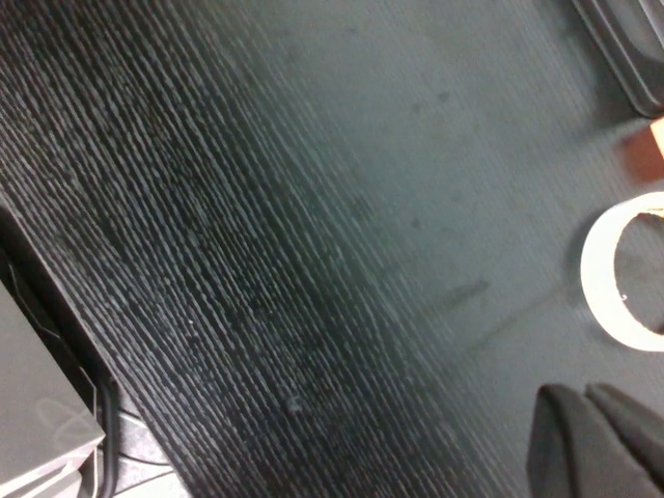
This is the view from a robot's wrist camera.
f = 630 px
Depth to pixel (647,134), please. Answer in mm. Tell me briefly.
Estimated at 405 mm.

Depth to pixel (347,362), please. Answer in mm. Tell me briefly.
Maybe 338 mm.

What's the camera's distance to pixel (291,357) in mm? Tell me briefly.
Somewhere near 328 mm.

